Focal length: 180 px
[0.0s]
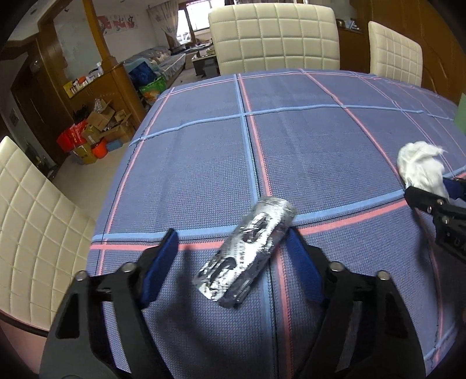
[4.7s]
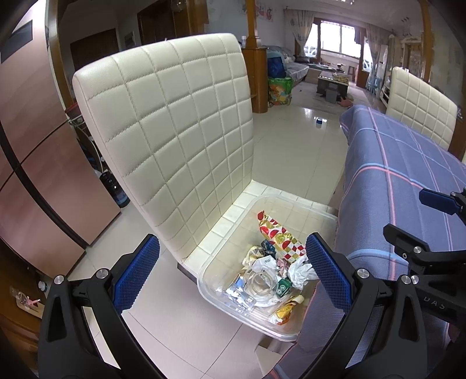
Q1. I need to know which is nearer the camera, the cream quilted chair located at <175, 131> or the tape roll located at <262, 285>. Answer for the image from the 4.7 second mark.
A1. The cream quilted chair

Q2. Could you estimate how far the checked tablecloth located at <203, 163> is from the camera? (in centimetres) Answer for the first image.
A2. 18.2 centimeters

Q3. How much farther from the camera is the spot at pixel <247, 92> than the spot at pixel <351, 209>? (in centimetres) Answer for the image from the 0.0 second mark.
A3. 15.2 centimeters

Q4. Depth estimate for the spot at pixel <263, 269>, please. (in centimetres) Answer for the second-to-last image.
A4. 11.0 centimeters

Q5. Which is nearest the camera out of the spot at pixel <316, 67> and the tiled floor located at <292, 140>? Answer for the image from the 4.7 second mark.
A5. The tiled floor located at <292, 140>

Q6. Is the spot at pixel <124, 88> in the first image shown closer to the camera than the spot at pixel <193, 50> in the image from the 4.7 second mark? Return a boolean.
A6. False

